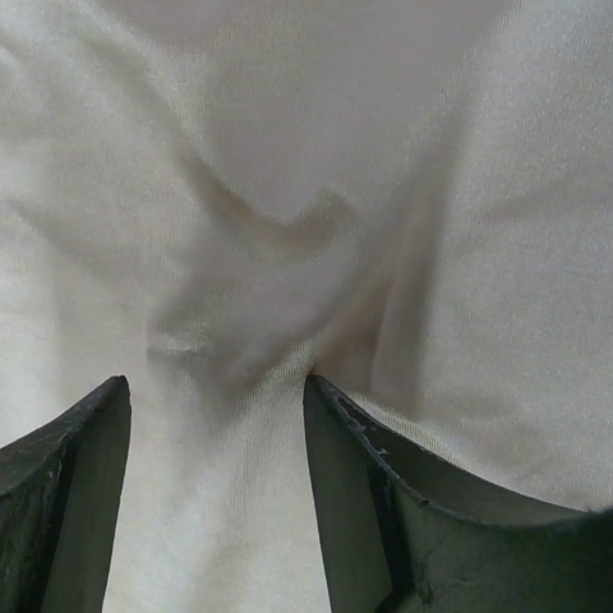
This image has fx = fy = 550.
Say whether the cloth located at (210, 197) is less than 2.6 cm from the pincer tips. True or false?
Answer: false
